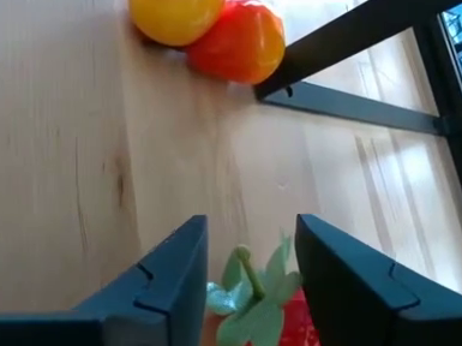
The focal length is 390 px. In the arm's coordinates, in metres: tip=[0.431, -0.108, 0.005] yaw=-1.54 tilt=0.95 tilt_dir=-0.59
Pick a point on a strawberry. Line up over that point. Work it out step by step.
Strawberry: pixel (268, 317)
Where the gripper would land: (230, 233)
Gap right in the picture ≈ 0.000 m
Gap up in the picture ≈ -0.023 m
Picture right, in the arm's axes = (cos(yaw), sin(yaw)) = (cos(-1.54), sin(-1.54)) = (0.031, -1.000)
Picture up, in the arm's axes = (-sin(yaw), cos(yaw)) = (1.000, 0.031)
Move = gap right × picture right + gap up × picture up = 0.000 × (0.031, -1.000) + (-0.023) × (1.000, 0.031) = (-0.023, -0.001) m
Goal = tip + move = (0.431, -0.108) + (-0.023, -0.001) = (0.408, -0.109) m
Length of the move = √((-0.023)² + (-0.001)²) = 0.023 m
Lined up already (within 0.02 m)? 0.023 ≥ 0.02, so no
